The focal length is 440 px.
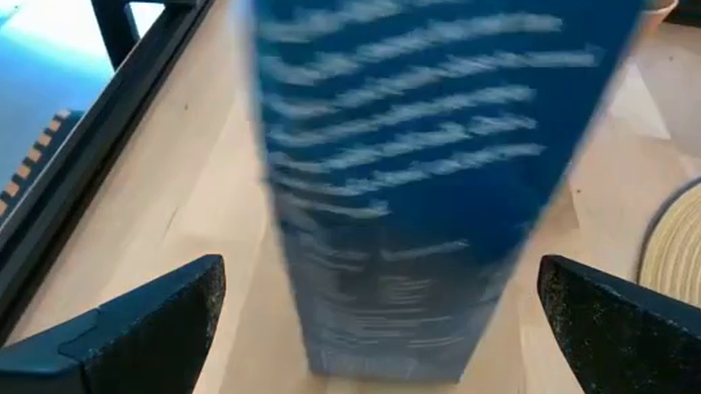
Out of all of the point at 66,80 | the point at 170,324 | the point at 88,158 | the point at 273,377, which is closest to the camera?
the point at 170,324

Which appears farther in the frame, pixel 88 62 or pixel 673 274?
pixel 88 62

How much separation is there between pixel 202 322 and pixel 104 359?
3.2 cm

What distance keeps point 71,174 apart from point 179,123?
7.6cm

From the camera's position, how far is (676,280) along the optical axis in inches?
10.24

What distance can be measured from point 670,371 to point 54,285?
9.76 inches

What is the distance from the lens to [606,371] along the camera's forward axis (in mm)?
85

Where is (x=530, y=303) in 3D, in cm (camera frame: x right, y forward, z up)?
(10.0, 24.4, -5.9)

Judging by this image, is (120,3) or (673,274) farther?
(120,3)

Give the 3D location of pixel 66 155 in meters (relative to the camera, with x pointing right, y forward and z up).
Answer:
(-0.165, 0.246, 0.024)

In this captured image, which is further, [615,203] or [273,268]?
[615,203]

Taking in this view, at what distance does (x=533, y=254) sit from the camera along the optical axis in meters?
0.26

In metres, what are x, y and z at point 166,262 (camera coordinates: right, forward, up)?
(-0.099, 0.230, -0.035)

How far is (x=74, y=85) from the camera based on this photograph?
1.52 meters

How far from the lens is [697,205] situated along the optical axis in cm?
29.8

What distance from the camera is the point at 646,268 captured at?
0.870 ft

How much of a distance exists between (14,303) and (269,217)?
132 millimetres

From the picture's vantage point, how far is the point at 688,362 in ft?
0.22

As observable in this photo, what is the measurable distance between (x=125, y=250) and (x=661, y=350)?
0.772ft

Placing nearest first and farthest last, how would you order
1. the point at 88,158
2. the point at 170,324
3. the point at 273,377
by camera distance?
the point at 170,324 → the point at 273,377 → the point at 88,158

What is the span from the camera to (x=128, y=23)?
13.66 inches

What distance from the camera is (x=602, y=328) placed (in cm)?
8.5

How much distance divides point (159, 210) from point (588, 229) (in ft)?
0.87
